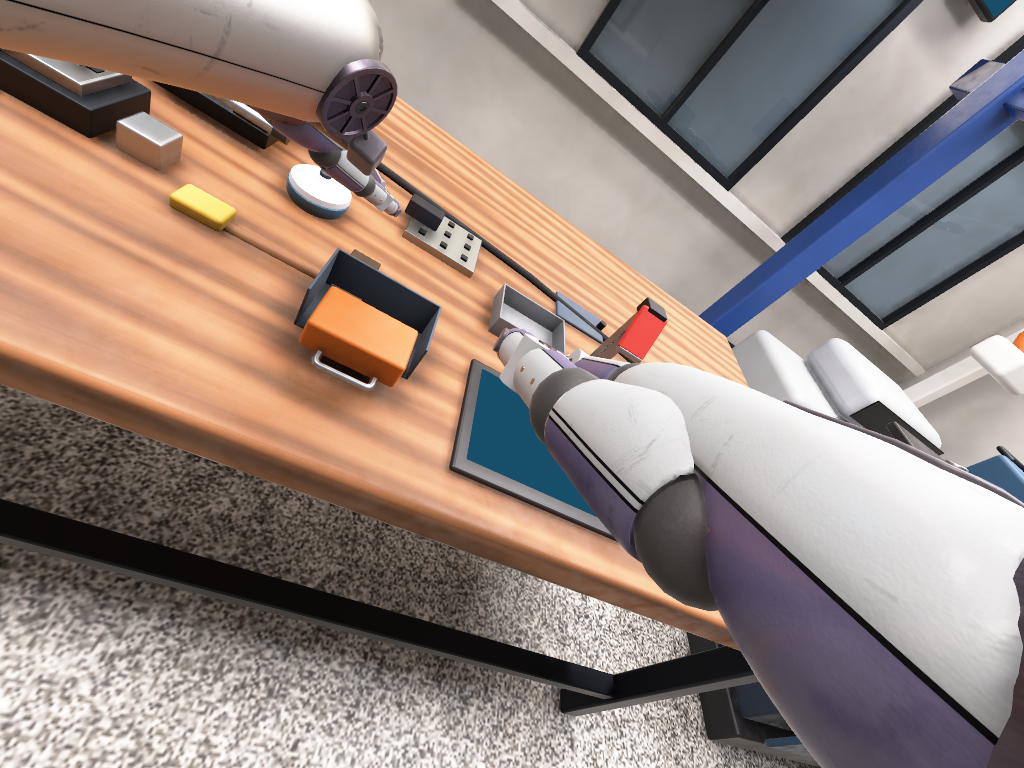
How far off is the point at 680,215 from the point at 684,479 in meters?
3.505

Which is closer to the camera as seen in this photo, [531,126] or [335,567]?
[335,567]

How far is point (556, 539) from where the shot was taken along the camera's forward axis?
1.736 ft

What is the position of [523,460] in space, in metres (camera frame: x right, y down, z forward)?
(0.014, 0.096, 0.556)

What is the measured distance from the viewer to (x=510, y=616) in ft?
4.269

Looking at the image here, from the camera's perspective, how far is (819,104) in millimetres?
2644

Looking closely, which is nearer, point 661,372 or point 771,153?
point 661,372

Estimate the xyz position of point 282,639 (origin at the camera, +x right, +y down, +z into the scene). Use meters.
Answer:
(-0.499, 0.556, 0.962)

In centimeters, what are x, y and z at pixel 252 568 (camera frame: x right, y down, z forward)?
(-59.1, 42.0, 100.6)

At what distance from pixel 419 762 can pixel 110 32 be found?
4.139 feet

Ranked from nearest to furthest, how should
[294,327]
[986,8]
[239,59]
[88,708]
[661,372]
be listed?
[661,372]
[239,59]
[294,327]
[88,708]
[986,8]

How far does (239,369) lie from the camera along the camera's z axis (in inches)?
16.76

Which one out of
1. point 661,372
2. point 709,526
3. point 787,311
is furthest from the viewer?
point 787,311

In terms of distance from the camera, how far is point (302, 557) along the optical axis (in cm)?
107.8

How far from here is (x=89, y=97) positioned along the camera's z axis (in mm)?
471

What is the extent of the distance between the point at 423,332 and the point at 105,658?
2.827 feet

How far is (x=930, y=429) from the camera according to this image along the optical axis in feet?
8.122

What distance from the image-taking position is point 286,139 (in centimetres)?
61.1

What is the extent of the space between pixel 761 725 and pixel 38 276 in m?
2.029

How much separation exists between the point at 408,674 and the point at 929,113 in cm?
391.6

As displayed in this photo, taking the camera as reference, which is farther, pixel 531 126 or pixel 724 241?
pixel 724 241

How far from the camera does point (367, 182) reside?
0.401 meters

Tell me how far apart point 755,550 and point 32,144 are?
687 millimetres
